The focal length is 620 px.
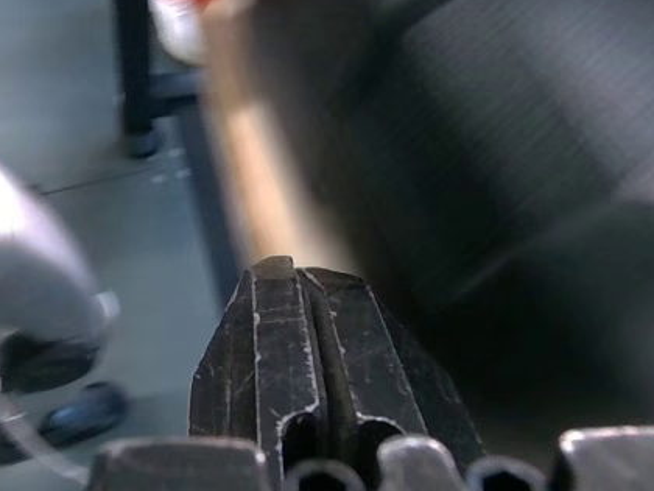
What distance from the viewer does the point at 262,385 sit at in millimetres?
65

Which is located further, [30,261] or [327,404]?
[30,261]

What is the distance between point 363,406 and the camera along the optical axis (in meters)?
0.063

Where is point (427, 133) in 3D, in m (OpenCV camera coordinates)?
(0.017, -0.020, 0.111)

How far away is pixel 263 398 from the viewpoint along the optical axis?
63 millimetres

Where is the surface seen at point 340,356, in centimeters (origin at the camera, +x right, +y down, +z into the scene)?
(0.1, 1.2, 7.0)

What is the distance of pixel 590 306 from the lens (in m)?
0.094

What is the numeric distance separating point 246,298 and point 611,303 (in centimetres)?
5.4

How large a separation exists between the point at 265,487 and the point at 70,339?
46.8 centimetres

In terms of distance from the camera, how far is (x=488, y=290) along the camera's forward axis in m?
0.099

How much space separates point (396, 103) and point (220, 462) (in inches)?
3.29

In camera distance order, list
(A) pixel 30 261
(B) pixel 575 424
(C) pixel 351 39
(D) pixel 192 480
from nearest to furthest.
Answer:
(D) pixel 192 480
(B) pixel 575 424
(C) pixel 351 39
(A) pixel 30 261

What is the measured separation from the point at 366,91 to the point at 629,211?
5.2 cm

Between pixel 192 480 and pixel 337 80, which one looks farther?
pixel 337 80

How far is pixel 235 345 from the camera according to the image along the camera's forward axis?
0.239 ft

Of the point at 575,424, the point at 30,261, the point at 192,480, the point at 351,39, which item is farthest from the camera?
the point at 30,261

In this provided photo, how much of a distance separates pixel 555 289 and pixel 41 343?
18.54 inches

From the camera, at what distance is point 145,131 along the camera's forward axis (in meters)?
0.970

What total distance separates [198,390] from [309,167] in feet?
0.262

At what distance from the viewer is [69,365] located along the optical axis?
505mm

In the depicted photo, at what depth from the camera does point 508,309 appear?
0.323ft

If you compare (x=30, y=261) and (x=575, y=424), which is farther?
(x=30, y=261)

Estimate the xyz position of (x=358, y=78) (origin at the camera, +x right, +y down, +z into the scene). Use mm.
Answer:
(6, -33, 125)
